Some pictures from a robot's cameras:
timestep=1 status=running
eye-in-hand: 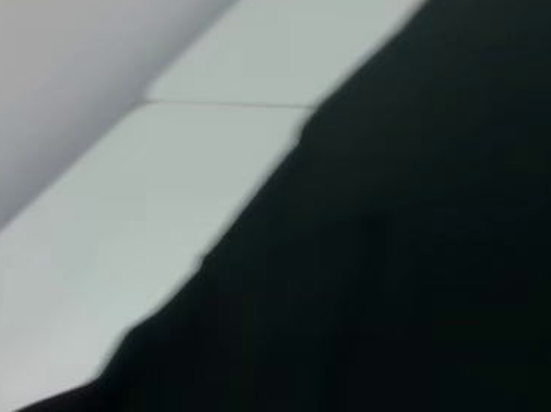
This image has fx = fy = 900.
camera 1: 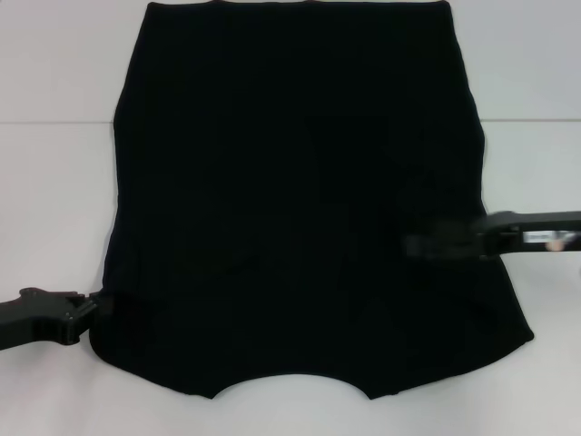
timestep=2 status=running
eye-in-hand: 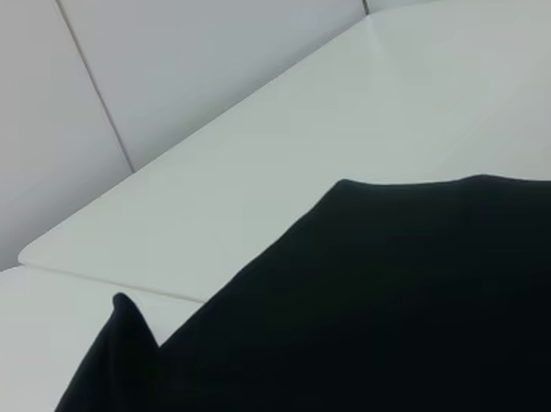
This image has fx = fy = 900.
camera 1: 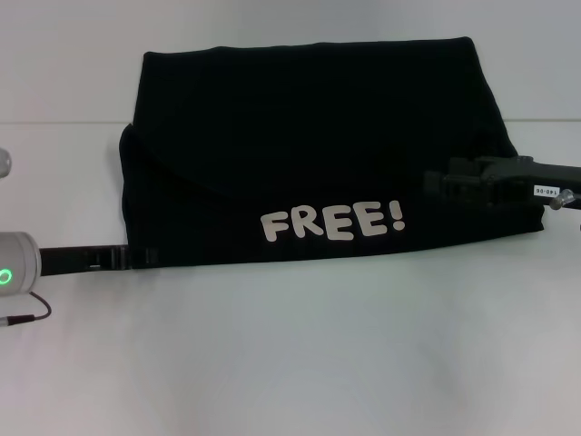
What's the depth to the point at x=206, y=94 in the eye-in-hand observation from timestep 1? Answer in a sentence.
The camera is separated from the point at x=206, y=94 in the eye-in-hand observation from timestep 1 by 75.8 centimeters.
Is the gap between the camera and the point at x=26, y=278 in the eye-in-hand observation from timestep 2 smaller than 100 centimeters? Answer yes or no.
yes
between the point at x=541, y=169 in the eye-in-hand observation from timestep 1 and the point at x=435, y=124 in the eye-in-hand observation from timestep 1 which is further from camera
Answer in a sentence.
From the camera's viewpoint, the farther of the point at x=541, y=169 in the eye-in-hand observation from timestep 1 and the point at x=435, y=124 in the eye-in-hand observation from timestep 1 is the point at x=435, y=124 in the eye-in-hand observation from timestep 1.
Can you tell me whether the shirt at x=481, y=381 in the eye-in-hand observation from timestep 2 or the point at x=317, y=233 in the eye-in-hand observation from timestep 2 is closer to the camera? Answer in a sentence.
The shirt at x=481, y=381 in the eye-in-hand observation from timestep 2 and the point at x=317, y=233 in the eye-in-hand observation from timestep 2 differ in depth, and the closer of them is the shirt at x=481, y=381 in the eye-in-hand observation from timestep 2.
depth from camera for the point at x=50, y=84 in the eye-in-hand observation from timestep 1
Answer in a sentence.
From where the picture was taken, the point at x=50, y=84 in the eye-in-hand observation from timestep 1 is about 82.8 centimeters away.
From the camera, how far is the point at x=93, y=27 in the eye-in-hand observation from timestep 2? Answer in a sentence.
The point at x=93, y=27 in the eye-in-hand observation from timestep 2 is at a depth of 90.1 centimeters.
